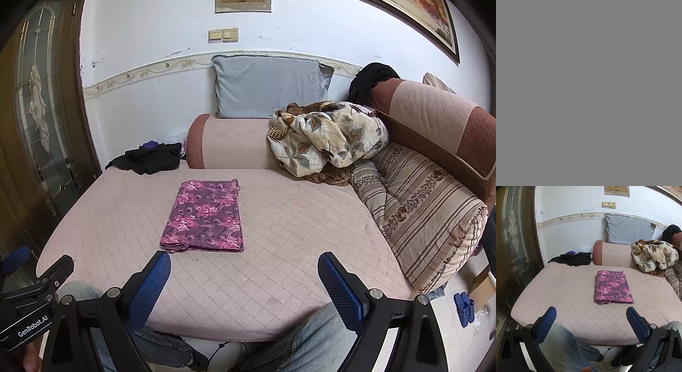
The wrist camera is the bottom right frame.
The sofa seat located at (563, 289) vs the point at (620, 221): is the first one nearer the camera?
Yes.
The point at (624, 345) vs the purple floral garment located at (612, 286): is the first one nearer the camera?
Yes.
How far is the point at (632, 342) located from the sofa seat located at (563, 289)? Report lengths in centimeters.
53.6
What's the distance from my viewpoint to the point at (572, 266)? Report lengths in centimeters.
84.9
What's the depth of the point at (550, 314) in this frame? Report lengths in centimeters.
9.3
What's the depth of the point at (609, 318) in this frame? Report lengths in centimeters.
38.8
